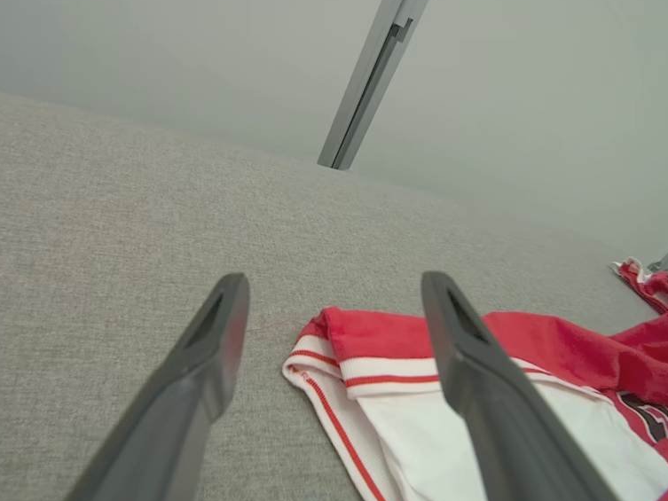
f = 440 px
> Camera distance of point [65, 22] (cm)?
55.0
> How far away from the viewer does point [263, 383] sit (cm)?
19.3
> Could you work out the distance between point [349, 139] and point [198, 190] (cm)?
49.5
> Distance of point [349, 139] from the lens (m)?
0.756
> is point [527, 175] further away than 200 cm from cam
No
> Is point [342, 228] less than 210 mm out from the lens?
No
